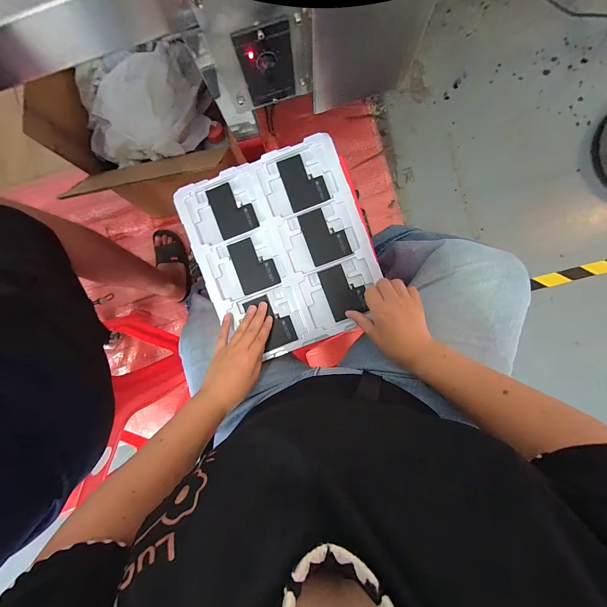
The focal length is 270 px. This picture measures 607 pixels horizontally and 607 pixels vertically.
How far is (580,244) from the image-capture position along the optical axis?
0.929 meters

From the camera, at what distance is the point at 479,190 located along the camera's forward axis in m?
0.918

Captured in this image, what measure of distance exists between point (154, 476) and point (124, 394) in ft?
1.269

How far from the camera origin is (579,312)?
1.295m

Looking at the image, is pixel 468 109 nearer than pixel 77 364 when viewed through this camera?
No

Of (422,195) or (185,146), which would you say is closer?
(185,146)

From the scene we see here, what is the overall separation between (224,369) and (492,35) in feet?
4.370

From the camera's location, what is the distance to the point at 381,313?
370mm

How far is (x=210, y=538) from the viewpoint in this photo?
6.02 inches

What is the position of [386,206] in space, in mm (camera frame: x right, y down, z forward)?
(288, -336, 935)

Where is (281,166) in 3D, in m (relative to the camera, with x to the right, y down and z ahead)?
(-0.036, -0.230, 0.452)

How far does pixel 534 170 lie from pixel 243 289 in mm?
1074

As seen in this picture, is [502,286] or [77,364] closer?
[502,286]

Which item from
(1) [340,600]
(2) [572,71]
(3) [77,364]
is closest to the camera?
(1) [340,600]

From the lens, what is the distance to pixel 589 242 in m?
0.927

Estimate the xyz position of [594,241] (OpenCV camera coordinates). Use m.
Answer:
(1.000, -0.212, 0.927)

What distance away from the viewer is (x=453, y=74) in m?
0.919

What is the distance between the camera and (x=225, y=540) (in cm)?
15.2

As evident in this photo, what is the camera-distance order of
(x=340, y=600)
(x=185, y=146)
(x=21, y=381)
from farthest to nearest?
(x=185, y=146)
(x=21, y=381)
(x=340, y=600)

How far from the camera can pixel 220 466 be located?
0.622 feet

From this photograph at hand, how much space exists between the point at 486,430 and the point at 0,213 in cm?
82.0

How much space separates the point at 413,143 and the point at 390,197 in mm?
196

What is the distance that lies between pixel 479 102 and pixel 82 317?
1292mm
